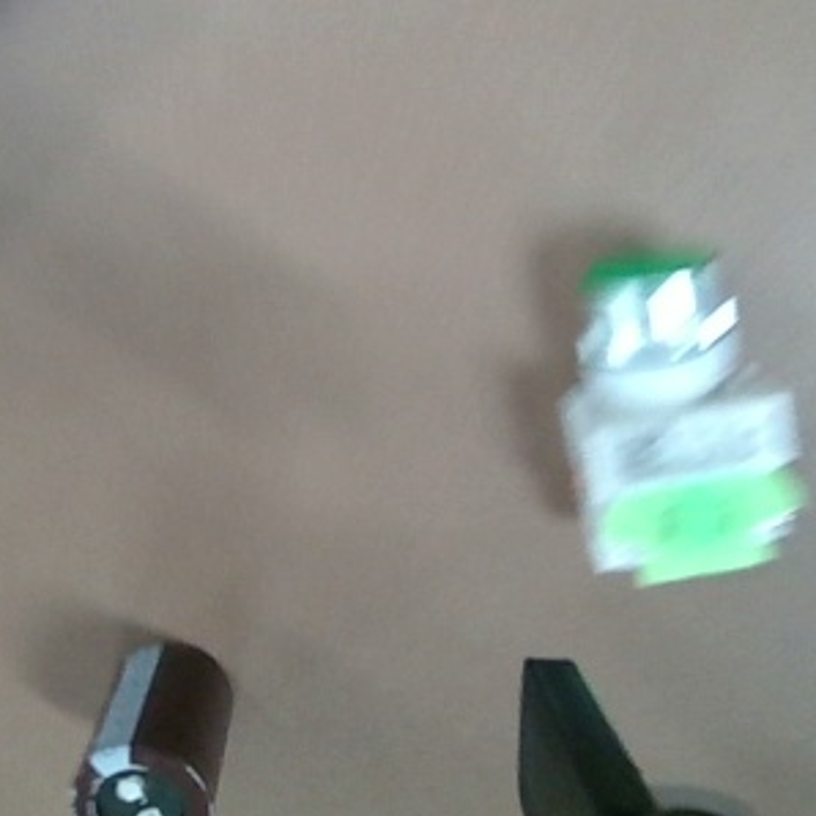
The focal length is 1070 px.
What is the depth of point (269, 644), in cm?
25.5
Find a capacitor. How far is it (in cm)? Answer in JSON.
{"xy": [154, 748], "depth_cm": 21.7}
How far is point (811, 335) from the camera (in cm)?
22.8
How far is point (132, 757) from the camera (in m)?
0.216
